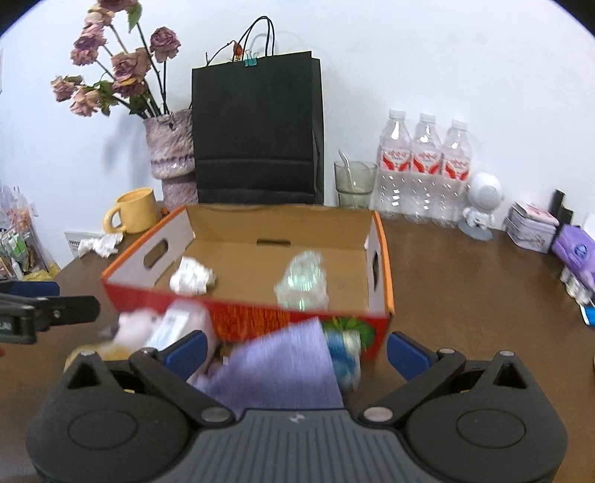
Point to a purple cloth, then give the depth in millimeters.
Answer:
[282, 367], 218 millimeters

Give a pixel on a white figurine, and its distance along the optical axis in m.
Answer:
[481, 206], 0.464 m

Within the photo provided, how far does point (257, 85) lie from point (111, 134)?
0.587 meters

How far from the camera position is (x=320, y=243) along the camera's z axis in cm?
45.5

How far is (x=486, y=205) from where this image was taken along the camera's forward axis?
1.498 feet

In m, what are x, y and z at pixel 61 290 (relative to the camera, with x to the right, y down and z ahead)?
(-0.446, 0.041, 0.375)

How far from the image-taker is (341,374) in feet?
0.711

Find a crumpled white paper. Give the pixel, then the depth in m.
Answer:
(191, 276), 0.345 m

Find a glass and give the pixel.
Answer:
(353, 184)

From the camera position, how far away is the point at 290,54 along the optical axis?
14.25 inches

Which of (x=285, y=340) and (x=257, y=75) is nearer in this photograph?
(x=285, y=340)

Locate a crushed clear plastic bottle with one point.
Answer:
(302,282)

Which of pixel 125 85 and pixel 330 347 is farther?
pixel 125 85

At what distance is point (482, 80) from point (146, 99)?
2.325 ft

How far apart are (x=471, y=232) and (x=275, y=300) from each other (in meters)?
0.433

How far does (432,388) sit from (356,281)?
0.322 metres

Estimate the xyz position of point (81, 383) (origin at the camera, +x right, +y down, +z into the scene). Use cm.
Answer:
(-6.9, 3.6, 6.1)

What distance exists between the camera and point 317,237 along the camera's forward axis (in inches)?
17.74

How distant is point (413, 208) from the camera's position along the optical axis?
53.5 cm

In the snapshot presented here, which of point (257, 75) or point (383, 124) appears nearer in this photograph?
point (257, 75)

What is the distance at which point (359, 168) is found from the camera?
0.557m

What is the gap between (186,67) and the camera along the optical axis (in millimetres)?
501
